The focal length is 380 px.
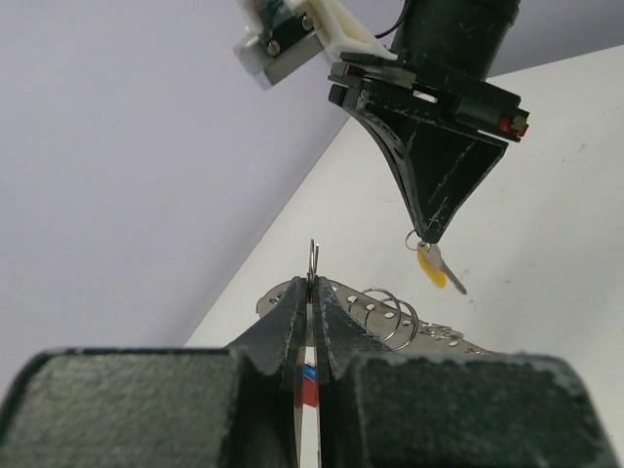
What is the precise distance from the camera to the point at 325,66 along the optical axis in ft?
2.977

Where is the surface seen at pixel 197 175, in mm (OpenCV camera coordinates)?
(-223, -122, 742)

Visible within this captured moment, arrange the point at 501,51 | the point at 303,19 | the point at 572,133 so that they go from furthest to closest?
1. the point at 501,51
2. the point at 572,133
3. the point at 303,19

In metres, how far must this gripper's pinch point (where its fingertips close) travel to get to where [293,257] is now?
0.538

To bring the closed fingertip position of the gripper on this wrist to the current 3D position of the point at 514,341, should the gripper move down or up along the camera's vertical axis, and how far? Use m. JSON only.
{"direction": "down", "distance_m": 0.081}

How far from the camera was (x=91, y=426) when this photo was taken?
0.030 meters

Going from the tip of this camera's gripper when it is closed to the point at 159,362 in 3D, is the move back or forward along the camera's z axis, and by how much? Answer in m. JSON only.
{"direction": "back", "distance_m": 0.116}

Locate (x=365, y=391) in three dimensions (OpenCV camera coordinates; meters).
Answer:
(0.004, 0.013, 0.032)

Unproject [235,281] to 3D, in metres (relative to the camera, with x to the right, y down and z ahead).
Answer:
(-0.154, 0.087, 0.763)

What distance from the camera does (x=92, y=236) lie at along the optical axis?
25.19 inches

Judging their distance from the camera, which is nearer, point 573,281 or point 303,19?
point 303,19

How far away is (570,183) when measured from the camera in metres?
0.433

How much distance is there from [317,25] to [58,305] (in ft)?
2.110

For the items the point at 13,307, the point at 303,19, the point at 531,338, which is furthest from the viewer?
the point at 13,307

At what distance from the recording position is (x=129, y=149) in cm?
66.4

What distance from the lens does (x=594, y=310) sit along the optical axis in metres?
0.336

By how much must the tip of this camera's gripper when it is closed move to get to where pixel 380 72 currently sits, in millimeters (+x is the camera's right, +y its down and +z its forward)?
(34, -101, 41)

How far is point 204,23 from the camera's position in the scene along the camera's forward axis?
0.725 m

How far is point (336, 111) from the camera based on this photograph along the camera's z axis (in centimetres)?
94.0

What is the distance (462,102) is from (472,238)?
304 millimetres

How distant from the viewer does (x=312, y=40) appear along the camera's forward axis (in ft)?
0.588

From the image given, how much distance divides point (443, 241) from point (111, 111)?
0.574 meters

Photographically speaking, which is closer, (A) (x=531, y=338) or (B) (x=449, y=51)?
(B) (x=449, y=51)

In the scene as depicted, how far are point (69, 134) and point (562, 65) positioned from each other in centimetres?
77.6

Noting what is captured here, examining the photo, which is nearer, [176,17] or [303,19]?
[303,19]

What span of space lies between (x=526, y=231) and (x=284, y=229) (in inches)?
17.98

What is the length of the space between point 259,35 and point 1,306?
0.632 m
